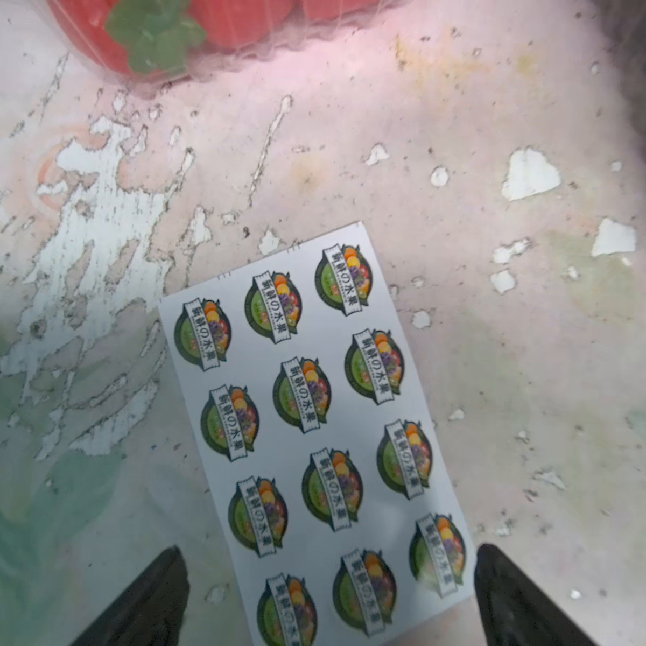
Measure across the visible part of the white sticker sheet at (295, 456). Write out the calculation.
Physical size ≈ 7.3 cm
Opposite edges: (208, 485), (430, 414)
Apparent size = √((430 - 208)² + (485 - 414)²) = 233 px
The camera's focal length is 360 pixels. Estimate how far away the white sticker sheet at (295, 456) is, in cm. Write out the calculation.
Depth = focal length × physical size / apparent size = 360 × 7.3 / 233 = 11.3 cm
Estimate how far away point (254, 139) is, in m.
0.13
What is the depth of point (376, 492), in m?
0.11
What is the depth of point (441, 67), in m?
0.13
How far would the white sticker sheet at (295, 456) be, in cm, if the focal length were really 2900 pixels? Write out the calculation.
Depth = focal length × physical size / apparent size = 2900 × 7.3 / 233 = 90.9 cm
